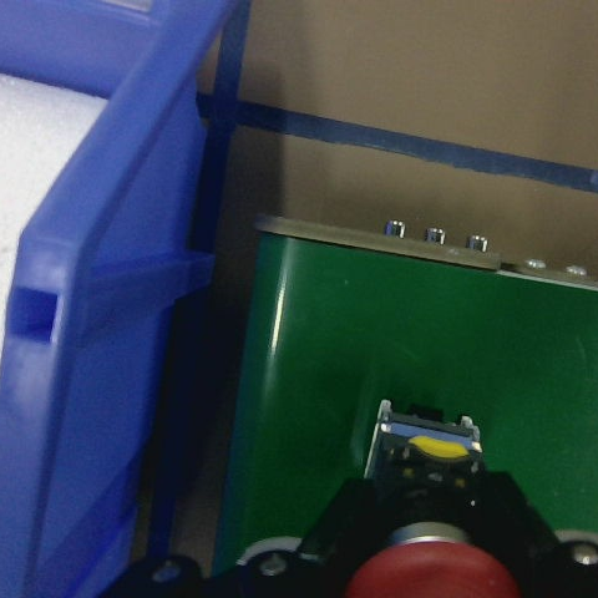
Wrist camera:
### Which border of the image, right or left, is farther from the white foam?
Right

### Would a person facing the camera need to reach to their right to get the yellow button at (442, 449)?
No

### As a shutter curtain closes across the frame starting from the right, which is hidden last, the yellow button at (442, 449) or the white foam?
The white foam

